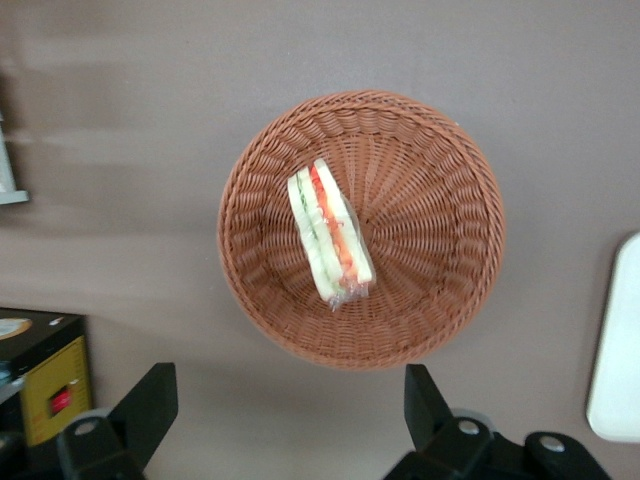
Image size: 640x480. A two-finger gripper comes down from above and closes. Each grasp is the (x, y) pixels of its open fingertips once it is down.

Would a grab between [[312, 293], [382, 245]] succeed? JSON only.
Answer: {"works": true}

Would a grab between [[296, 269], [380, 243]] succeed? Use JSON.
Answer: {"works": true}

